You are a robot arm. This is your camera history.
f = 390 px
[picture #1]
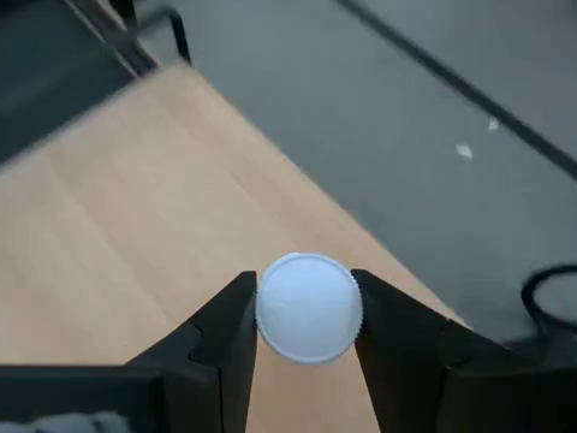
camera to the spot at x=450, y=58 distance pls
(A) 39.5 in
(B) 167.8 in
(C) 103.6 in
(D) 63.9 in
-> (D)
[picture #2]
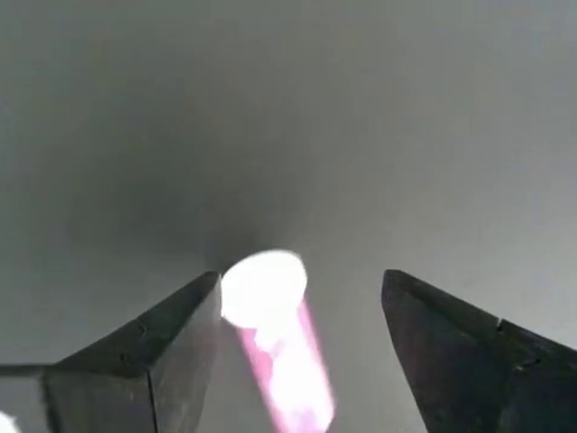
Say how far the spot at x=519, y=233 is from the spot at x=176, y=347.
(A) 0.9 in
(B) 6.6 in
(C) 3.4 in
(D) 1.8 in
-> (B)
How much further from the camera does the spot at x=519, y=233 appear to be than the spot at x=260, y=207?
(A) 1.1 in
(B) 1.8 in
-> (B)
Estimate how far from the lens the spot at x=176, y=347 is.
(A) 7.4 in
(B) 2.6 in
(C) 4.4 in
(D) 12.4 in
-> (B)
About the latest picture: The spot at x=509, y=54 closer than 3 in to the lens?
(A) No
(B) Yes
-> (A)
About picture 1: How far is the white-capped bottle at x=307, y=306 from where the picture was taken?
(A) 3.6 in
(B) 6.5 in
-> (A)
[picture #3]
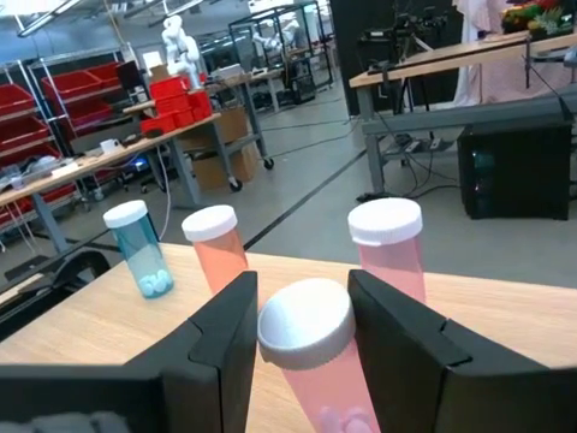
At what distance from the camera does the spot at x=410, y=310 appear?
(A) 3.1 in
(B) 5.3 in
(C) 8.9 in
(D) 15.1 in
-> (A)
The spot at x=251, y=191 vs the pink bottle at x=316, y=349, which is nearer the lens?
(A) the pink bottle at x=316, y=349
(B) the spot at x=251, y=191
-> (A)
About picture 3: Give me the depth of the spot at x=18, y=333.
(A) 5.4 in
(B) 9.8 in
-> (B)
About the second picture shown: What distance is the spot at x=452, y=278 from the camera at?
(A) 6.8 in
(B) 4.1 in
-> (A)
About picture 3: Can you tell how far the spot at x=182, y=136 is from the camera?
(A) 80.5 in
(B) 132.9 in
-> (B)
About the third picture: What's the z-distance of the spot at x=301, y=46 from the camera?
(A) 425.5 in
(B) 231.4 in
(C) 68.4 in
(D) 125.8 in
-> (B)
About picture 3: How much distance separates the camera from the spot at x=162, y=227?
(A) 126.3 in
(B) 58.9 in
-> (A)
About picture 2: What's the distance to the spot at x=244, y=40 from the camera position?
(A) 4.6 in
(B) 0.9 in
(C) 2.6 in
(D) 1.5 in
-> (A)
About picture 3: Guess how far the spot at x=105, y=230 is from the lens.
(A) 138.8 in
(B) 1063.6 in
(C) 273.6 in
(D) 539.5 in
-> (A)
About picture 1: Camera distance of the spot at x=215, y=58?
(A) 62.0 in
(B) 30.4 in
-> (A)
